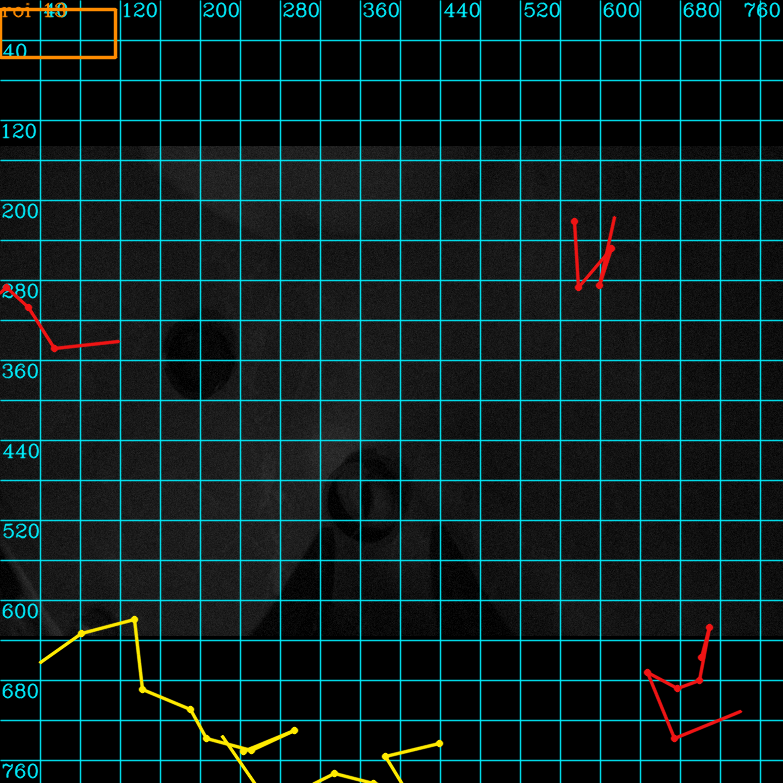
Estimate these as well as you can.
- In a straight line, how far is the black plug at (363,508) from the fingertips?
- About 29 millimeters.
